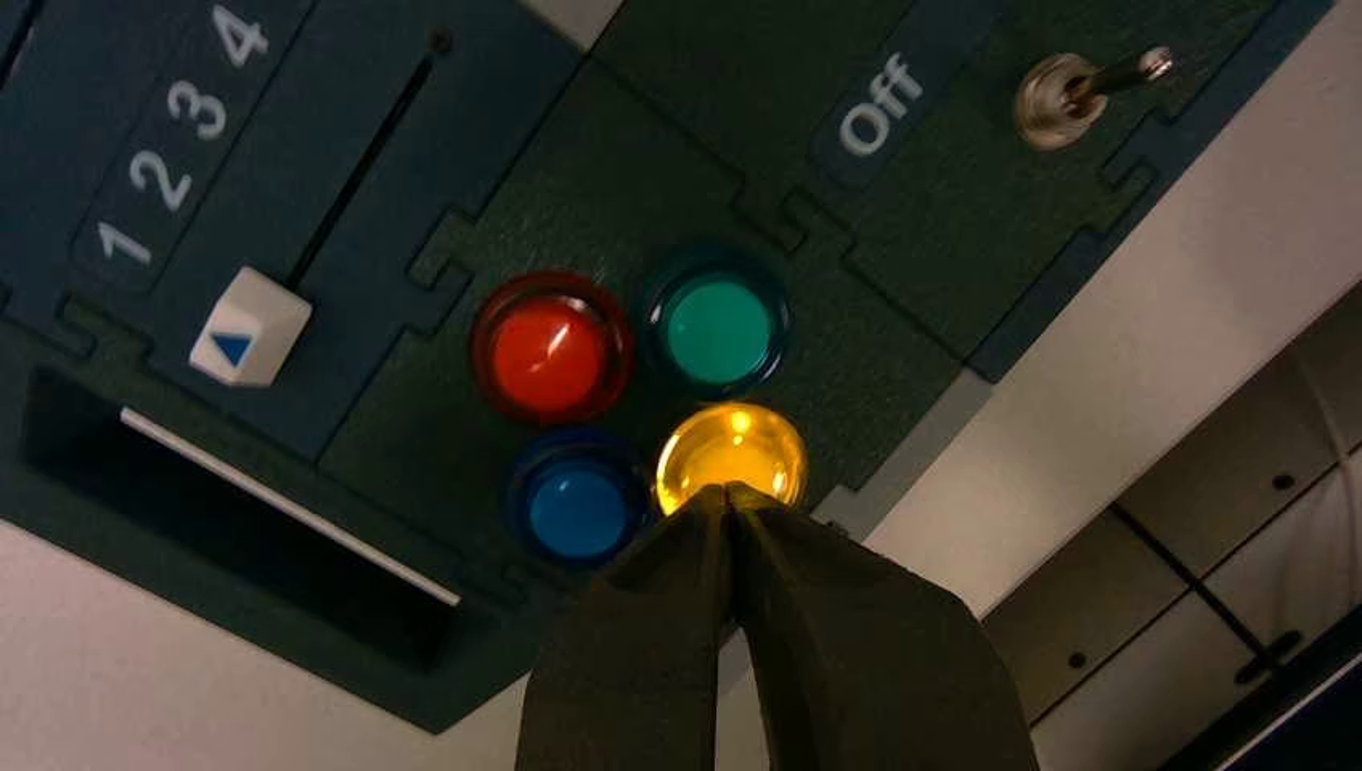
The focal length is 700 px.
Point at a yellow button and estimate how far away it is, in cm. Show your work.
Location: (729, 458)
Edges: (657, 462), (804, 449)
Size in pixels = sqrt((804 - 657)**2 + (462 - 449)**2) = 148 px
True size ~ 3.3 cm
Depth = focal length * true size / size in pixels = 700 * 3.3 / 148 = 15.6 cm
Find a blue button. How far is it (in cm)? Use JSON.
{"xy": [575, 506], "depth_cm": 14.3}
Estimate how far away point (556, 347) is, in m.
0.137
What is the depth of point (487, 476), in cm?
15.4
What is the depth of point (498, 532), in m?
0.158
